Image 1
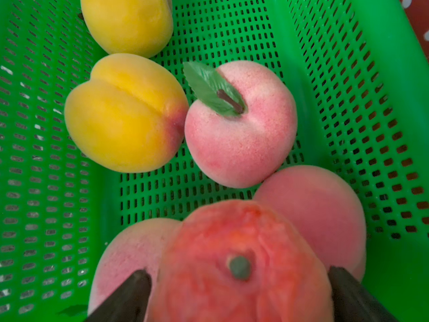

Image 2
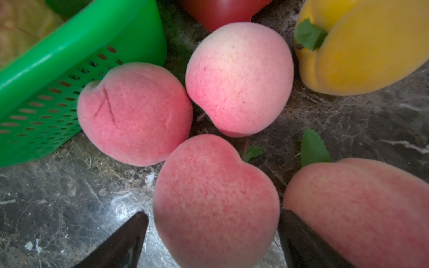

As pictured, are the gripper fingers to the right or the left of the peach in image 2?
Right
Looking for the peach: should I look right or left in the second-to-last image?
Right
